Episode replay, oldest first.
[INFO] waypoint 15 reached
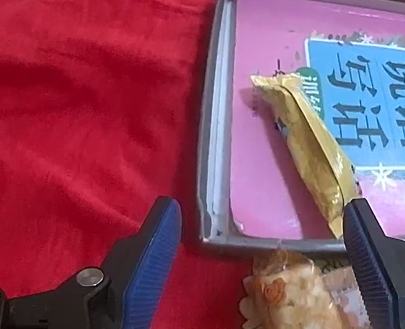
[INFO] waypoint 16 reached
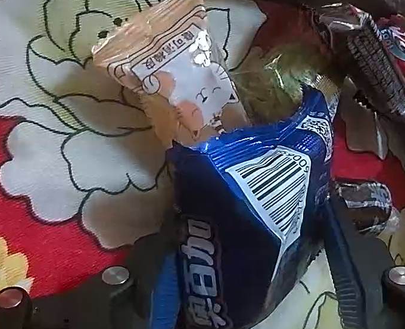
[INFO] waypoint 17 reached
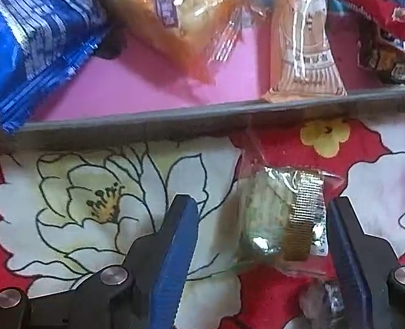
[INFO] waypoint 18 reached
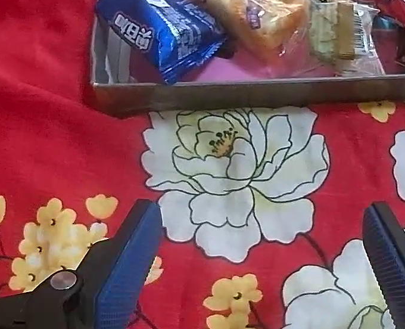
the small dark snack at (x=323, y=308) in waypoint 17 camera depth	13.5 centimetres
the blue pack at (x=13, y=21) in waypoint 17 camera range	9.9 centimetres
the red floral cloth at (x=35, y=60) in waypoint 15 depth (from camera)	23.9 centimetres
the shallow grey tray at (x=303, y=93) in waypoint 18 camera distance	19.8 centimetres
